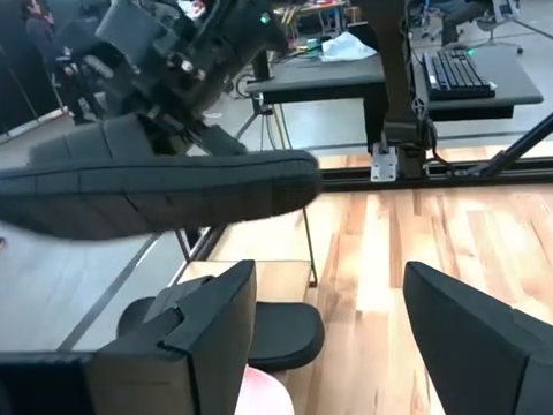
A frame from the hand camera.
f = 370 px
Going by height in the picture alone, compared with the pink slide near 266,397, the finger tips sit higher.
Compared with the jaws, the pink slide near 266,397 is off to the left.
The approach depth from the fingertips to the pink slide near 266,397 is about 0.176 m.
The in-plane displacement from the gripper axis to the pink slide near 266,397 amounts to 0.040 m left and 0.232 m down.
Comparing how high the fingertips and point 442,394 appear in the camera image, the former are higher.
